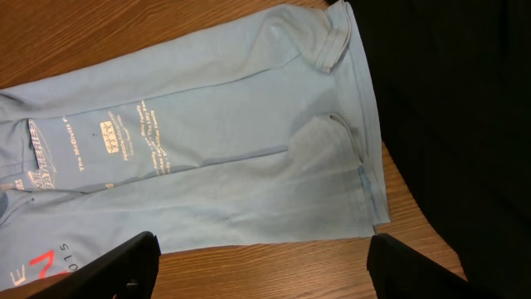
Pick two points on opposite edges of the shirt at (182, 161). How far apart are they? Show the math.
Physical size ≈ 25.2 cm
Endpoints: (165, 42), (196, 248)
Size in pixels = sqrt((196 - 165)^2 + (248 - 42)^2) = 208 px
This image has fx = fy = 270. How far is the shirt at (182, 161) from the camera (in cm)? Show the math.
Depth = focal length * physical size / size in pixels = 270 * 25.2 / 208 = 32.7 cm
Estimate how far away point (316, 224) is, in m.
0.30
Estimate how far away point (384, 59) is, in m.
0.25
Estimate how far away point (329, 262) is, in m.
0.30
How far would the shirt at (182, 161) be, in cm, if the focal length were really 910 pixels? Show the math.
Depth = focal length * physical size / size in pixels = 910 * 25.2 / 208 = 110.2 cm
